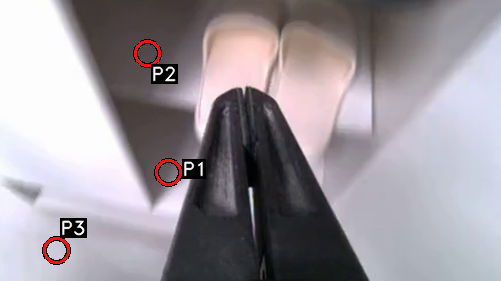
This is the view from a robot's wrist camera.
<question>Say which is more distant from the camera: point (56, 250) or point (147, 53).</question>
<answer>Point (56, 250)</answer>
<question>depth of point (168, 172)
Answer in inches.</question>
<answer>24.8 in</answer>
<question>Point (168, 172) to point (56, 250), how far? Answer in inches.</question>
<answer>11.2 in</answer>
